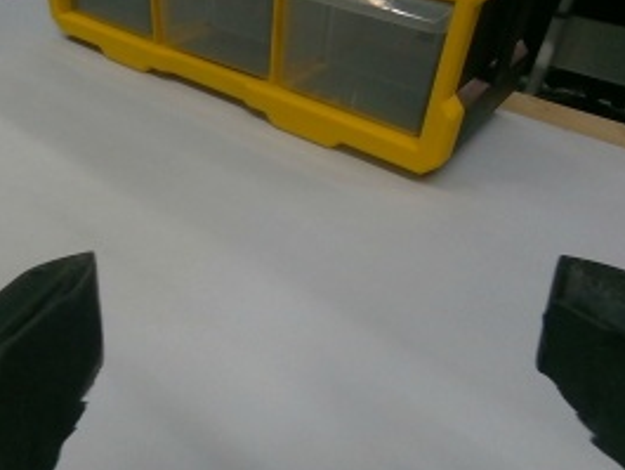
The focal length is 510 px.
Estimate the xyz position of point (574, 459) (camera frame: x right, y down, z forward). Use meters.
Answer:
(0.098, 0.084, 0.198)

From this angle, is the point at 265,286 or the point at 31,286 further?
the point at 265,286

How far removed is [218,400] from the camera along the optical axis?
20.1 cm

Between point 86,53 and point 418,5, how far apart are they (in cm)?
32.3

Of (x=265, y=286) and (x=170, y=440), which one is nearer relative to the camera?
(x=170, y=440)

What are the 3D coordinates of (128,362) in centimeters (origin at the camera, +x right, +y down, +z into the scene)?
(-7.8, 5.4, 21.0)

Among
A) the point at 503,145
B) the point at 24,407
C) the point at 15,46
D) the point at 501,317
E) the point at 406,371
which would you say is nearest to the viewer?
the point at 24,407

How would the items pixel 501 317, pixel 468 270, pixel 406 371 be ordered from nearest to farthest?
pixel 406 371
pixel 501 317
pixel 468 270

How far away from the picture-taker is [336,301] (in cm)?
25.0

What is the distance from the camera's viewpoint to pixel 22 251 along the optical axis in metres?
0.255

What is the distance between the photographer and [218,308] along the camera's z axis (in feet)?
0.783

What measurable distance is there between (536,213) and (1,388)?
318 mm

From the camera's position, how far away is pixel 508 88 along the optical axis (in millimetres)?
402

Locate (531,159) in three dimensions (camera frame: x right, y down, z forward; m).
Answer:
(0.153, -0.053, 0.376)

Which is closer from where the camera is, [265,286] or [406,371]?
[406,371]

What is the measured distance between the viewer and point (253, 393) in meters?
0.205

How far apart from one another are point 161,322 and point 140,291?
0.076 ft

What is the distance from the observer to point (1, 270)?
242 mm

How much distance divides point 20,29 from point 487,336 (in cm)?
52.1

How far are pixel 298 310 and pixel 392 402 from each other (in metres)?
0.061

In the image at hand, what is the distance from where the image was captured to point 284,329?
233 mm

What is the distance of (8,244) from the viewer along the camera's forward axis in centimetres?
25.8

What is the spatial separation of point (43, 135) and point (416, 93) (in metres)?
0.251
